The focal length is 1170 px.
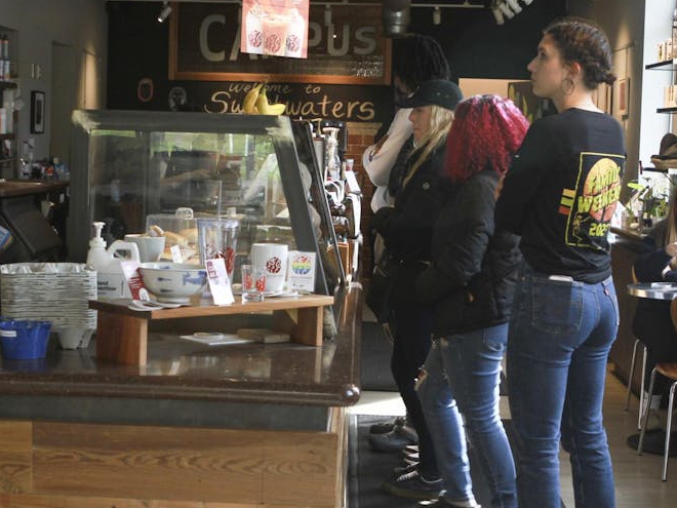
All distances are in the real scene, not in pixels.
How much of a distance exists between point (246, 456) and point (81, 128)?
3.68ft

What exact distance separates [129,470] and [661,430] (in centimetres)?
437

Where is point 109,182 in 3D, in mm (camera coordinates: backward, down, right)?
(-3191, -195, -622)

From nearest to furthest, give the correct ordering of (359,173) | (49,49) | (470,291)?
(470,291), (49,49), (359,173)

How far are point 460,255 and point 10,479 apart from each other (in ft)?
6.05

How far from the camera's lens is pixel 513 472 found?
4.22 meters

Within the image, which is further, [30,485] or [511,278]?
[511,278]

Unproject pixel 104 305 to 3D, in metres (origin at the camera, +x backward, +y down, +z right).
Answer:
(-2.61, 0.11, -0.52)

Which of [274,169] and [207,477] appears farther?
[274,169]

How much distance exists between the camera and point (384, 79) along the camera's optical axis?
46.7 ft

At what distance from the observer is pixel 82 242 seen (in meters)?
3.19

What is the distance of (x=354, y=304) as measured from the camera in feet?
12.3

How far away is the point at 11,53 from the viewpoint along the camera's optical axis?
10.8 m

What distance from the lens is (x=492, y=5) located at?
44.9ft

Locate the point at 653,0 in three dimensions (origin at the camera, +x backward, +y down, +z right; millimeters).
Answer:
(-9283, -2026, 2523)

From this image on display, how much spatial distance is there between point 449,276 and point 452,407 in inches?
28.0

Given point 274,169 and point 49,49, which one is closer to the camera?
point 274,169

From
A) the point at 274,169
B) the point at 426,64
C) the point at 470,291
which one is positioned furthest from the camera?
the point at 426,64

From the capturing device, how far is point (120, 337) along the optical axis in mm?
2616

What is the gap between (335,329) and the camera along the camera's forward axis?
9.90ft

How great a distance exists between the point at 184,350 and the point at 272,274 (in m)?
0.27

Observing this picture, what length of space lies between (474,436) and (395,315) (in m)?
0.76

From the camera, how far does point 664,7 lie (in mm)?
9275
